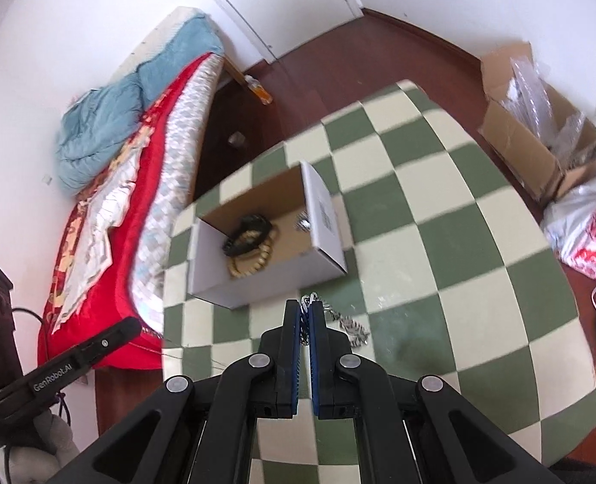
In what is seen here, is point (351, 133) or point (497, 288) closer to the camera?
point (497, 288)

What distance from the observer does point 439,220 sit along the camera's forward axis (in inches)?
9.81

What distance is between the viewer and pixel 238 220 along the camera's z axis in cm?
36.8

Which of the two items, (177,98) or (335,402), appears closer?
(335,402)

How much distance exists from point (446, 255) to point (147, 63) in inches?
89.28

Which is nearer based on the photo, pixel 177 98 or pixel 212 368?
pixel 212 368

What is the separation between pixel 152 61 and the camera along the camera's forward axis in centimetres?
144.0

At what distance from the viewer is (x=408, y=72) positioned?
0.991m

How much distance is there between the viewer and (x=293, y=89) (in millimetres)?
1417

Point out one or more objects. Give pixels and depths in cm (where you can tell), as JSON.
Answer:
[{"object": "checked table", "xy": [456, 249], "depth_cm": 22.8}, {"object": "tan bead bracelet", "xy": [254, 265]}, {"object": "red cover", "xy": [91, 292], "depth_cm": 54.4}, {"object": "black bead bracelet", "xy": [247, 234]}, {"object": "white plastic bag", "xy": [593, 236]}, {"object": "open cardboard box", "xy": [215, 288], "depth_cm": 28.4}]

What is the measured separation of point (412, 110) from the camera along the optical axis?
1.070ft

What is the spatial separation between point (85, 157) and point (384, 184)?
2.063 m

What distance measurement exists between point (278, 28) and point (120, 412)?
288.7 cm

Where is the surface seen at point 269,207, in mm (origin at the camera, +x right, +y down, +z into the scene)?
(-39, -47, 352)

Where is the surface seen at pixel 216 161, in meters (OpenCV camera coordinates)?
(-0.485, -0.478, 1.472)

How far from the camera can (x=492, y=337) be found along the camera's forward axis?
0.176 m

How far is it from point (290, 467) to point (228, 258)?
29.4 centimetres

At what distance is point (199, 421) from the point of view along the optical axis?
0.056 m
